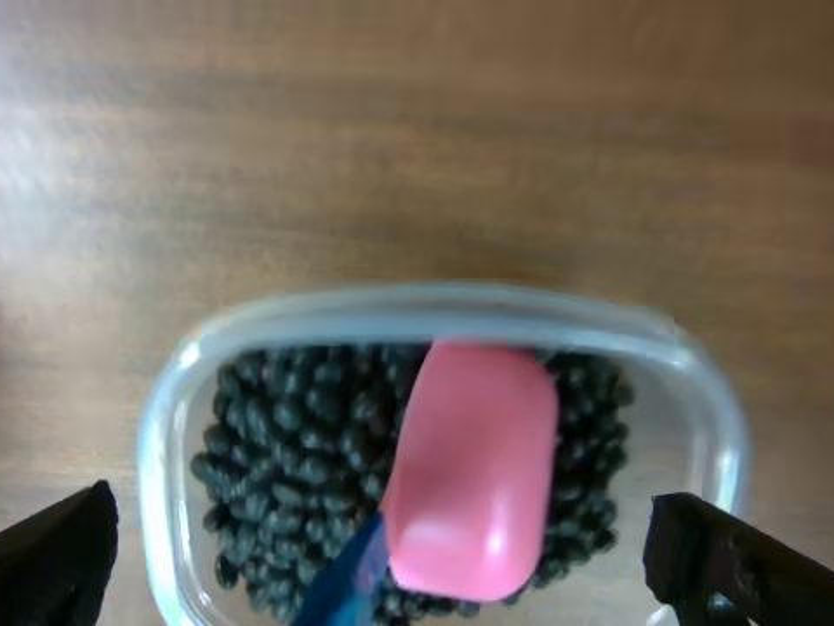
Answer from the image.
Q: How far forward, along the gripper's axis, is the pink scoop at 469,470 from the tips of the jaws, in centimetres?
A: 4.5
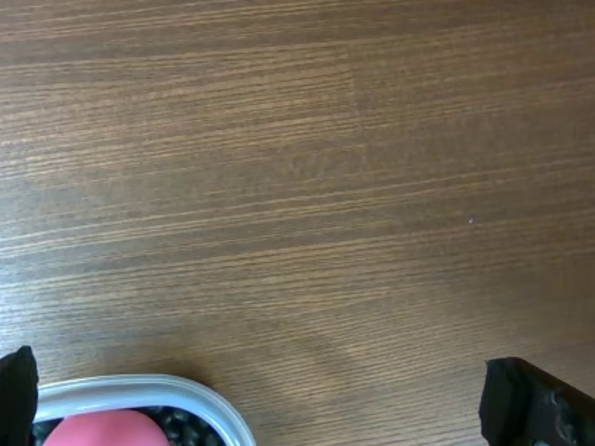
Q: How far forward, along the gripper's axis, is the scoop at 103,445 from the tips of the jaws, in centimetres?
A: 6.7
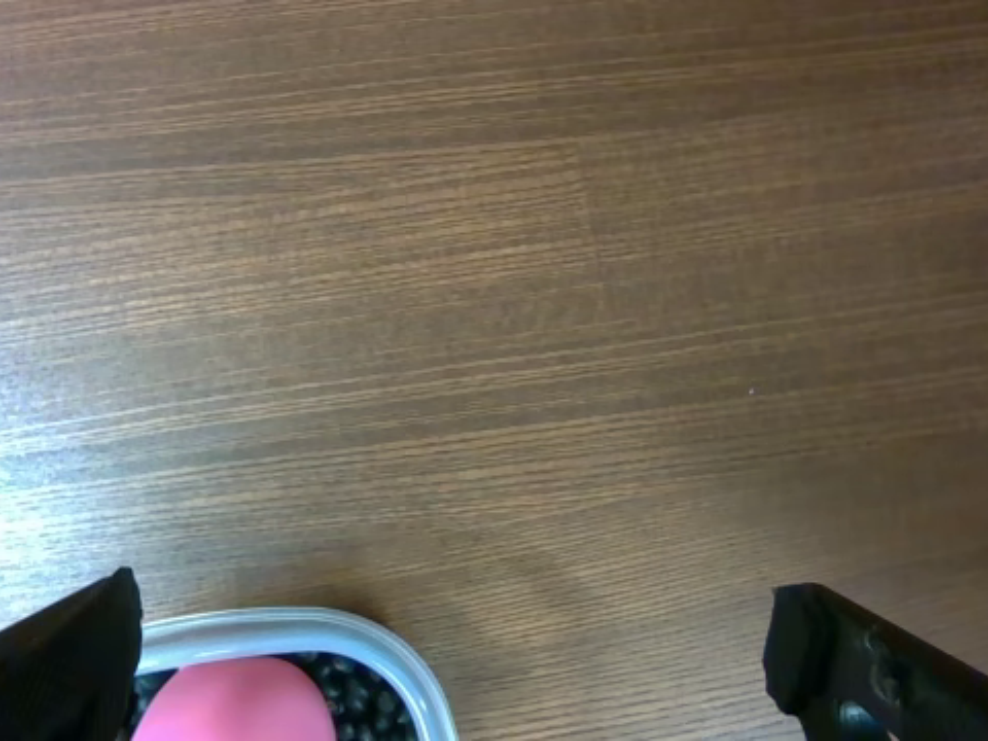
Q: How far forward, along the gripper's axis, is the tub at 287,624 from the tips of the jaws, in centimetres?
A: 7.7
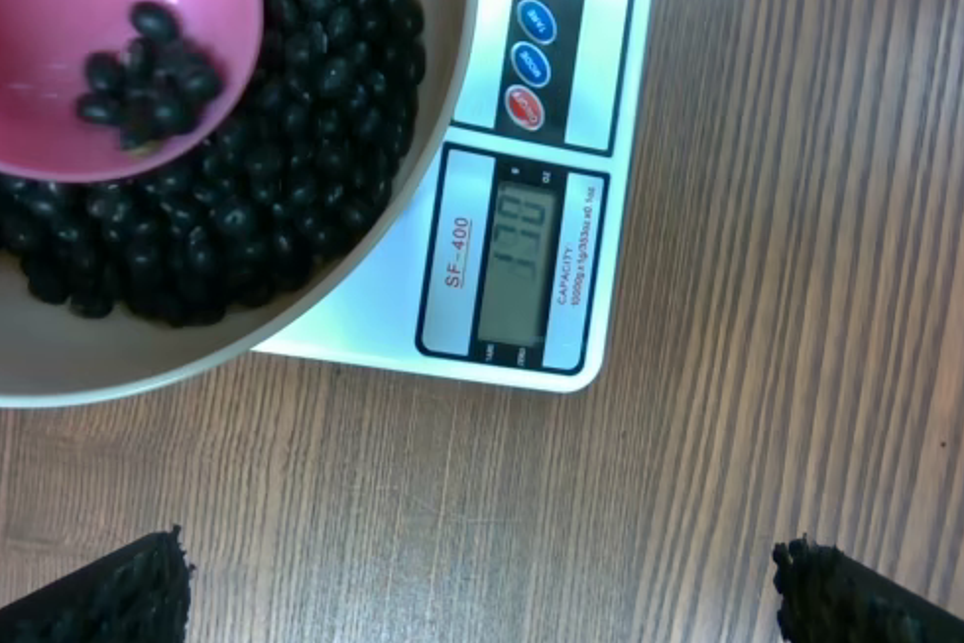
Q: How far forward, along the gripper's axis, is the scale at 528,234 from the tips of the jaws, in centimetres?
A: 12.9
